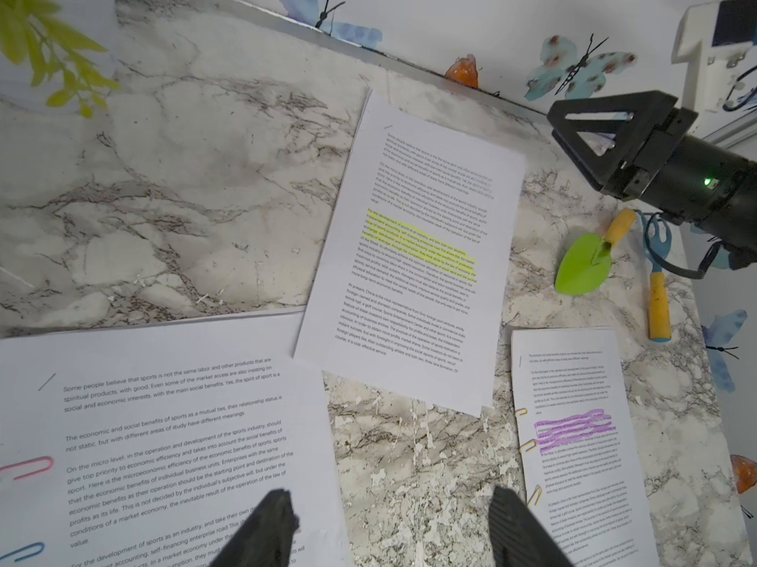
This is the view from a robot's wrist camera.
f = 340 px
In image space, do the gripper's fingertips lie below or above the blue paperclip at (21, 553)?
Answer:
above
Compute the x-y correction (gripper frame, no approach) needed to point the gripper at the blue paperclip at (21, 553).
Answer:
227 mm left and 134 mm down
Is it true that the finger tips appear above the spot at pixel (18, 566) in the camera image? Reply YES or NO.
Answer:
YES
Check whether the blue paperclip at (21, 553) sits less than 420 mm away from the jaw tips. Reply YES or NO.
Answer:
YES
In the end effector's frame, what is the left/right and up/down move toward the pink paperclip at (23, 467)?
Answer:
233 mm left and 96 mm down
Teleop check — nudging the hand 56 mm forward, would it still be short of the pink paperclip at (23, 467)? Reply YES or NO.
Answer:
YES
